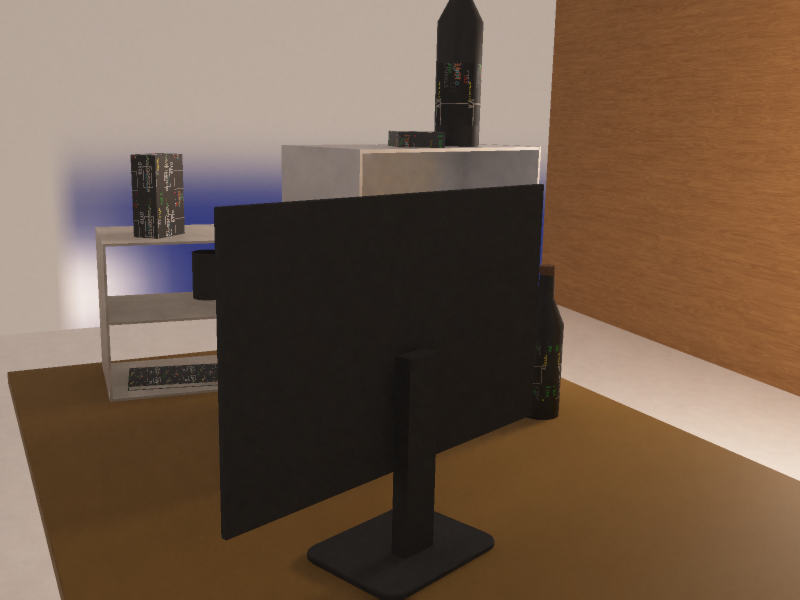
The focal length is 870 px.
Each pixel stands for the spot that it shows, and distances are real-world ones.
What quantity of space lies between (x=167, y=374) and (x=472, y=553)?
0.973 m

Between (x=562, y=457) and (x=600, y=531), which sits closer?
(x=600, y=531)

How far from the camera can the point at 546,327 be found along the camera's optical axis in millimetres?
1657

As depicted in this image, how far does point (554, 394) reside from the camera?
1.692m

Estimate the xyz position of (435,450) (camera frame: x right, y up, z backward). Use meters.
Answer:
(0.047, -0.198, -1.139)

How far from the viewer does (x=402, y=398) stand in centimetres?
109.1

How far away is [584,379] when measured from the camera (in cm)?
493.3

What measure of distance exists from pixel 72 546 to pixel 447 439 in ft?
1.725

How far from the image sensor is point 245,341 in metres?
0.910

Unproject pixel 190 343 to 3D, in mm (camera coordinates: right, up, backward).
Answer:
(-1337, -278, -5522)

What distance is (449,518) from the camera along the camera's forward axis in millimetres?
1247

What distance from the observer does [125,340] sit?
5.560 meters

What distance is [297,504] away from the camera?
3.293ft

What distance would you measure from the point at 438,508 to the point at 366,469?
259 millimetres

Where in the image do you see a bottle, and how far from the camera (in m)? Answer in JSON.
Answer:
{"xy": [547, 349], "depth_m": 1.666}

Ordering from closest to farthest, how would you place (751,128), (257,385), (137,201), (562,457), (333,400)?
1. (257,385)
2. (333,400)
3. (562,457)
4. (137,201)
5. (751,128)

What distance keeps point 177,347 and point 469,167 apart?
389.6cm

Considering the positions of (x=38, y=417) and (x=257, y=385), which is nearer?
(x=257, y=385)

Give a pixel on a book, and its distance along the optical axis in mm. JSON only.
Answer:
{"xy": [172, 376], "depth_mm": 1876}
